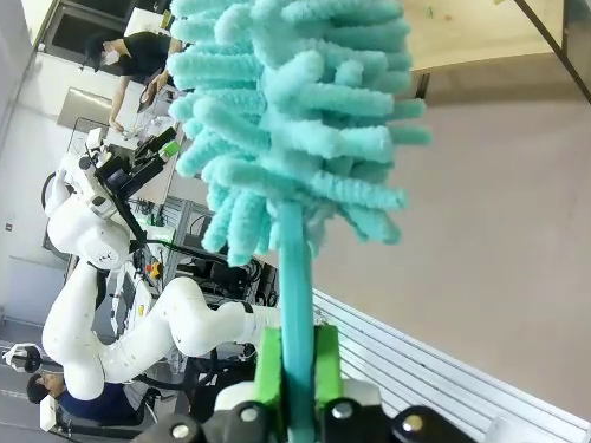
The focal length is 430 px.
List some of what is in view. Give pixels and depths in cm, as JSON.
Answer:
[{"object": "fluffy teal duster", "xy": [291, 85], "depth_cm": 10.4}, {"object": "shelves", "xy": [480, 13], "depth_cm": 53.7}]

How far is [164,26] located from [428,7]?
5020 mm

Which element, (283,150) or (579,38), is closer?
(283,150)

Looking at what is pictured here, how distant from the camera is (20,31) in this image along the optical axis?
13.378 feet

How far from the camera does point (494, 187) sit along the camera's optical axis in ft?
2.138

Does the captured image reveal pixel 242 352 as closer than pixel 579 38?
No

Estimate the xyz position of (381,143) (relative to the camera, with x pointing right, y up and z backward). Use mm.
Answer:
(22, 20, -106)

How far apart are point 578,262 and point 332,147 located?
55.6cm

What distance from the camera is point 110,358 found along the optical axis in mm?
1019

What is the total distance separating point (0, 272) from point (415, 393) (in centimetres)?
670.5

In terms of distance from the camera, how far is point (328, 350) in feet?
0.402

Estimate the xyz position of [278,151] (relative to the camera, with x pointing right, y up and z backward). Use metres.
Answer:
(-0.004, 0.018, -0.111)

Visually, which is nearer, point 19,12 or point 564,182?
point 564,182

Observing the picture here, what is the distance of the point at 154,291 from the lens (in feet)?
8.324

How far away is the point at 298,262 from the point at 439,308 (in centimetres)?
63.8

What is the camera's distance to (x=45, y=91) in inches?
214.87

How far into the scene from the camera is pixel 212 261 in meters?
2.840

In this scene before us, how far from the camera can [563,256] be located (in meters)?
0.523
